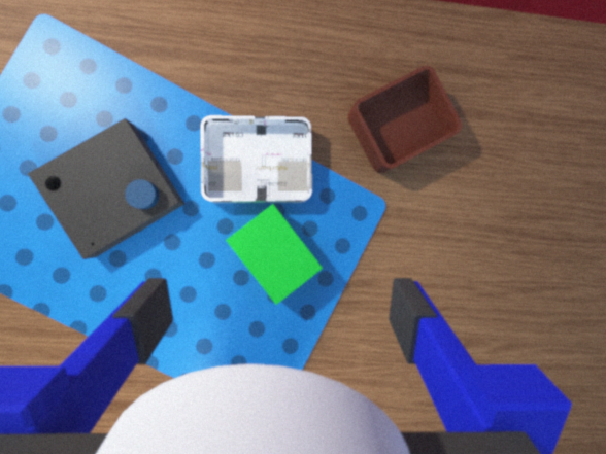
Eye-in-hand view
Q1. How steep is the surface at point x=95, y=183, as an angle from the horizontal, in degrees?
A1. Around 0 deg.

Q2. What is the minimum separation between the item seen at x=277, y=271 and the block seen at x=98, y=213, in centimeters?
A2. Around 8.0 cm.

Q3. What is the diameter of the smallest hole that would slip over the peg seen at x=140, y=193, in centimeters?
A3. Around 3.7 cm.

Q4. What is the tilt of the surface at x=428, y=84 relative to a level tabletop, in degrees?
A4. Around 90 deg.

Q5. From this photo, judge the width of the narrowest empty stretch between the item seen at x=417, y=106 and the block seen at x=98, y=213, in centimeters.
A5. Around 26.5 cm.

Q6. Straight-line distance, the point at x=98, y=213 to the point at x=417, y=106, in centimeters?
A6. Around 47.0 cm.

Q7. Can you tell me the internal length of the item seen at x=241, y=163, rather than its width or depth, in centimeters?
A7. Around 14.1 cm.

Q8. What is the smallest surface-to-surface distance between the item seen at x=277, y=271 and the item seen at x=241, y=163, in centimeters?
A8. Around 0.6 cm.

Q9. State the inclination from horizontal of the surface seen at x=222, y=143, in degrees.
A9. Around 0 deg.

